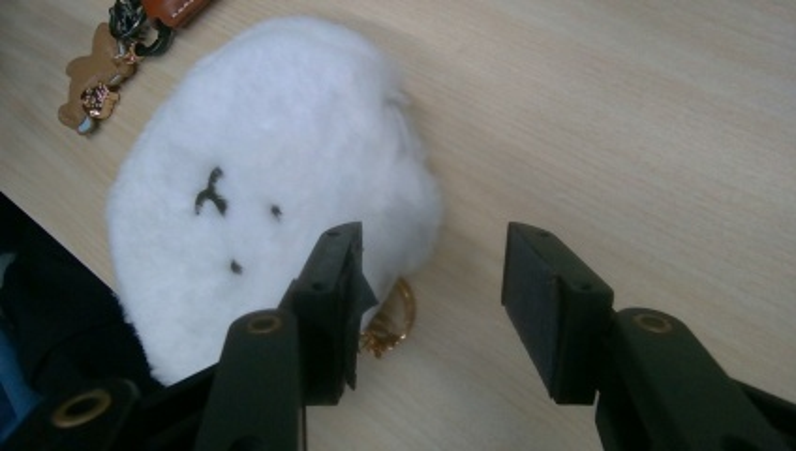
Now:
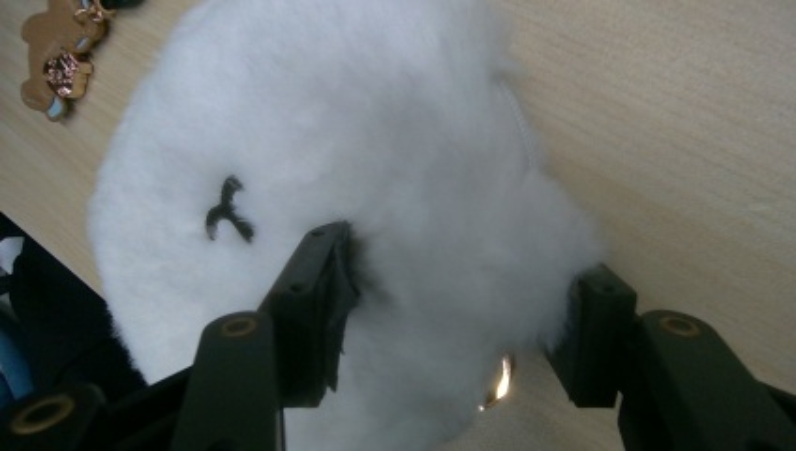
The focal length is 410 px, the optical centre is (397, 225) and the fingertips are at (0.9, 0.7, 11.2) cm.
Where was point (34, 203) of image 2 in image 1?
[52, 201]
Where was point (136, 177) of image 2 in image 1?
[148, 168]
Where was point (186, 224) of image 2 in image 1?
[181, 202]
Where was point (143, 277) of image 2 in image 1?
[145, 242]
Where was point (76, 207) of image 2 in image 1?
[88, 203]
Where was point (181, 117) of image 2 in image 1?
[186, 124]
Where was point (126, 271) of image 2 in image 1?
[132, 238]
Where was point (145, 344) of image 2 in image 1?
[140, 297]
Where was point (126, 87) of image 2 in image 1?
[144, 111]
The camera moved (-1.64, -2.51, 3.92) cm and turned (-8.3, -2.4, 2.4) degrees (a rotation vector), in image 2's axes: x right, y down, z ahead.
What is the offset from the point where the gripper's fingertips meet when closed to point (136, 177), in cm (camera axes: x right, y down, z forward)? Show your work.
Same point in image 1: (148, 168)
Lens distortion: small
With the camera's turn undone = (148, 168) rotated by (8.3, 2.4, -2.4) degrees = (161, 118)
Disparity in y = 118 - 177 = -59 px
Pixels from centre = 118 - 225 = -107 px
Depth = (focal length * move down - pixels from centre * move ahead) / disparity = (410 * (-2.51) - (-107) * 3.92) / (-59) = (-1029.1 - (-419.44)) / (-59) = -609.66 / (-59) = 10.3 cm
Right of the camera = (x - centre x) * depth / focal length = (136 - 397) * 10.3 / 410 = -6.6 cm
Down from the camera = (y - centre y) * depth / focal length = (177 - 225) * 10.3 / 410 = -1.2 cm
From the fingertips = (right, down, depth) - fingertips = (-6.6, -1.2, 10.3) - (0.9, 0.7, 11.2) = (-7.5, -1.9, -0.9) cm
Would the fingertips close on that exact spot? no
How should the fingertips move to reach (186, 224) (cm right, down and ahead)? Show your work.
Same point in image 1: (181, 202)
Lens distortion: small
With the camera's turn undone = (181, 202) rotated by (8.3, 2.4, -2.4) degrees = (197, 151)
Disparity in y = 151 - 224 = -73 px
Pixels from centre = 151 - 225 = -74 px
Depth = (focal length * move down - pixels from centre * move ahead) / disparity = (410 * (-2.51) - (-74) * 3.92) / (-73) = (-1029.1 - (-290.08)) / (-73) = -739.02 / (-73) = 10.1 cm
Right of the camera = (x - centre x) * depth / focal length = (186 - 397) * 10.1 / 410 = -5.2 cm
Down from the camera = (y - centre y) * depth / focal length = (224 - 225) * 10.1 / 410 = 0.0 cm
From the fingertips = (right, down, depth) - fingertips = (-5.2, 0.0, 10.1) - (0.9, 0.7, 11.2) = (-6.1, -0.7, -1.1) cm
Would the fingertips close on that exact spot? no
